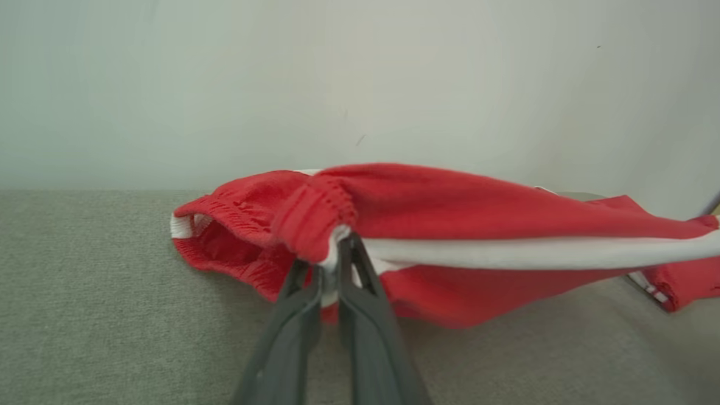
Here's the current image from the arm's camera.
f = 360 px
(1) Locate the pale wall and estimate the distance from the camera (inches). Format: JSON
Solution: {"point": [326, 62], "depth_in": 15.9}
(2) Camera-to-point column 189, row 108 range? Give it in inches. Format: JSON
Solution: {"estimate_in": 14.2}
